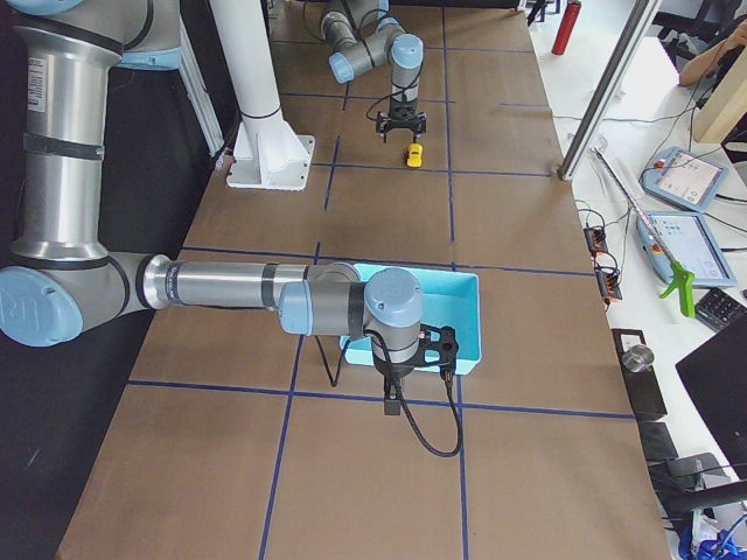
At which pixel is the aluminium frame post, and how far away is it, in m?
(597, 119), 1.244 m
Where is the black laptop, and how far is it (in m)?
(714, 375), 0.903 m
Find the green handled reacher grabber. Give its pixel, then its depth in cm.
(683, 279), 123.2 cm
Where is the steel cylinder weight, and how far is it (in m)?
(637, 358), 1.084 m
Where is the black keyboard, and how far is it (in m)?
(717, 309), 1.254 m
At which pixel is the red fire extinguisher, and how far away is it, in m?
(567, 21), 1.985 m
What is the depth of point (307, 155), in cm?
146.5
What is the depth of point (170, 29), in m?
0.661
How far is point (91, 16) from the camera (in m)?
0.523
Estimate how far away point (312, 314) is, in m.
0.571
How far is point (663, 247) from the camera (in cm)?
132.8
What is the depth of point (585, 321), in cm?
113.4
